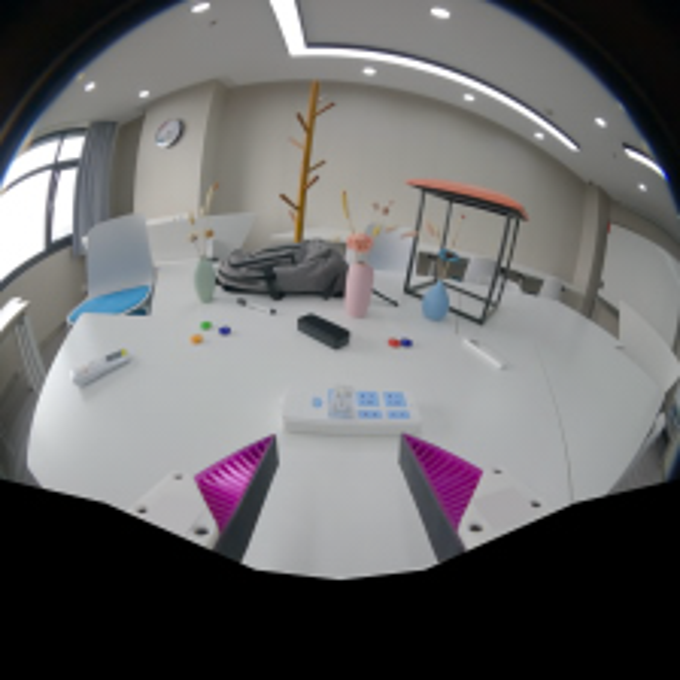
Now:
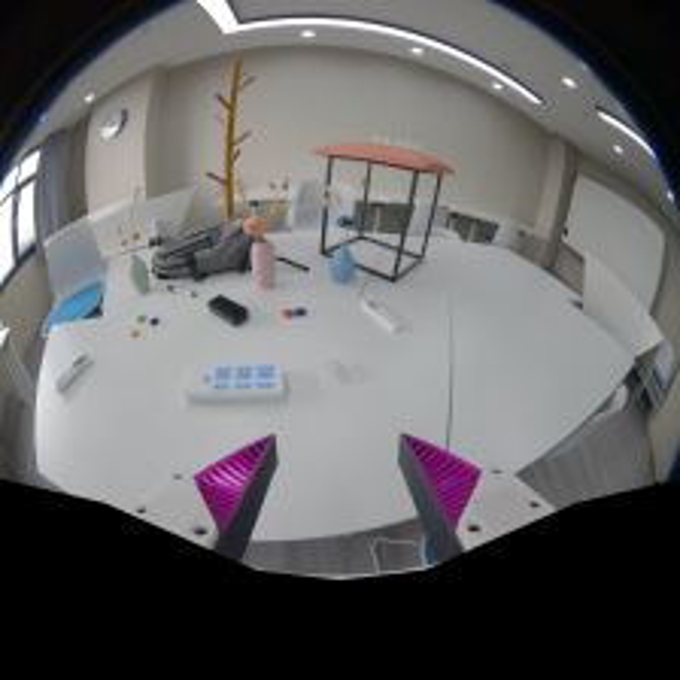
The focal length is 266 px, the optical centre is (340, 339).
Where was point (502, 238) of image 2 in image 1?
[547, 293]
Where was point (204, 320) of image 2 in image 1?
[293, 338]
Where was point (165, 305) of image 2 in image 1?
[236, 316]
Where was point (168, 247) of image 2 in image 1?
[240, 258]
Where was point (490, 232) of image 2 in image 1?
[535, 288]
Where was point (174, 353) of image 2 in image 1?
[257, 369]
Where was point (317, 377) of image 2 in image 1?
[445, 410]
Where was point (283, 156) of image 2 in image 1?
[342, 199]
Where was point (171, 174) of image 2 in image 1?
[226, 200]
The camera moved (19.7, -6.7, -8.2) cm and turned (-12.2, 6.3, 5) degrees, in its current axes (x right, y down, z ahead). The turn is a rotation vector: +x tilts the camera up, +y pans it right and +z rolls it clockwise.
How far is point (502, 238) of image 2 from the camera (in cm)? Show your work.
Same point in image 1: (547, 293)
Lens distortion: too large to triangulate
Estimated depth ~ 268.8 cm
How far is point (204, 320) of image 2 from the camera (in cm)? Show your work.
Same point in image 1: (293, 338)
Lens distortion: too large to triangulate
Estimated depth ~ 68.2 cm
